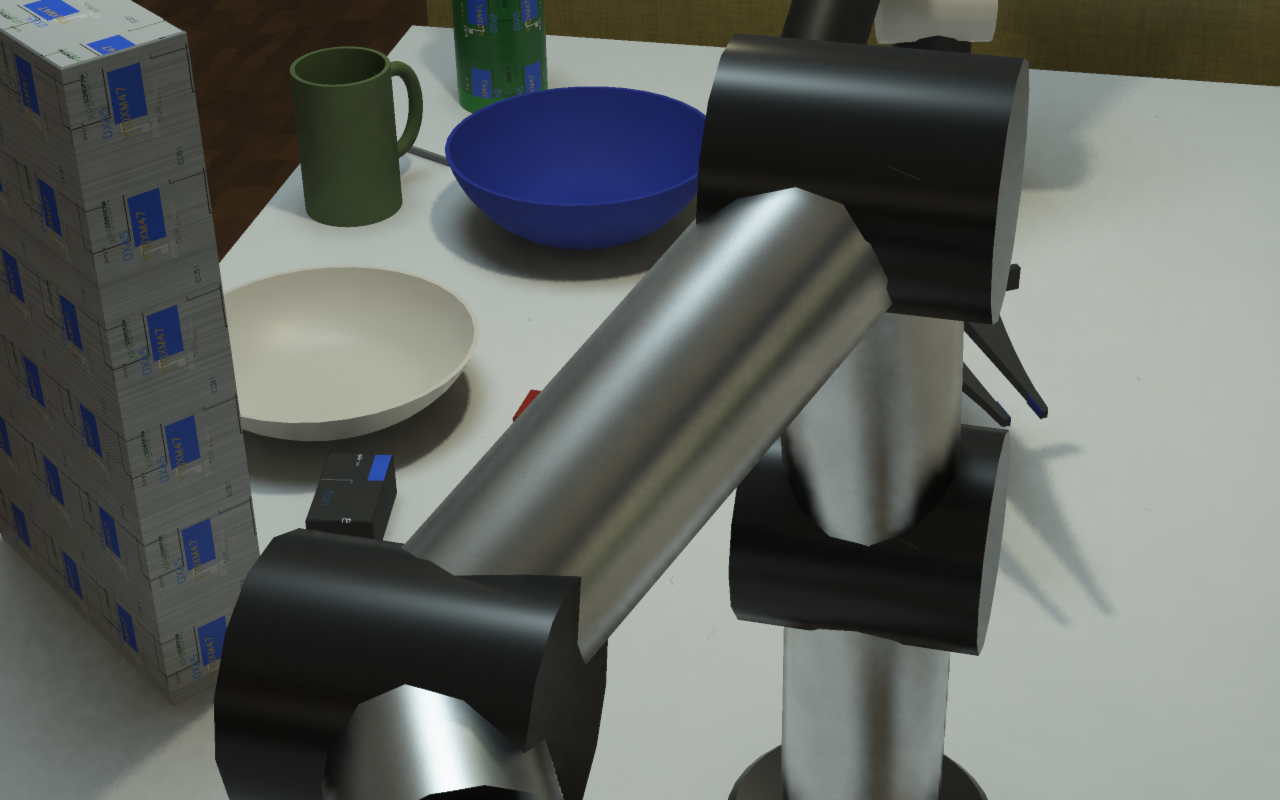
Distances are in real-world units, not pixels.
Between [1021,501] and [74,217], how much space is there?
1.742 feet

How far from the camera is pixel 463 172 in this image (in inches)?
56.79

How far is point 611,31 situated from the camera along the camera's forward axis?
1804 mm

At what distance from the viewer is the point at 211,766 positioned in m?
1.008

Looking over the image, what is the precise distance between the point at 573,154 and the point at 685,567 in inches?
18.16

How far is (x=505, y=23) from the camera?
156.8 cm

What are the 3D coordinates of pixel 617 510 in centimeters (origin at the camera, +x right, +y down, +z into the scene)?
(-0.7, 3.3, 64.8)

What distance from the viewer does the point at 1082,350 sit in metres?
1.308

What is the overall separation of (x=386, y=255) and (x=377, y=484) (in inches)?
12.09

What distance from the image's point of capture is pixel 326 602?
2.071ft

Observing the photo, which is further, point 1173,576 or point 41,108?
point 1173,576

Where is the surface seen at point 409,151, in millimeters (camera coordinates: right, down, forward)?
(-165, -178, 1556)

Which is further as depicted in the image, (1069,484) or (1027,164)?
(1027,164)

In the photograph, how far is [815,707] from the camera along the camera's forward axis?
0.861 metres

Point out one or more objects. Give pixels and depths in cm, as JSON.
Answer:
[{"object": "mug", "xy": [351, 133], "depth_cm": 142.8}, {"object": "box", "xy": [354, 496], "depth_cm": 114.7}]

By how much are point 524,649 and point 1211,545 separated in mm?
620

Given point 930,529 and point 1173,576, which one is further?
point 1173,576

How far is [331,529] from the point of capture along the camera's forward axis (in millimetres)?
1132
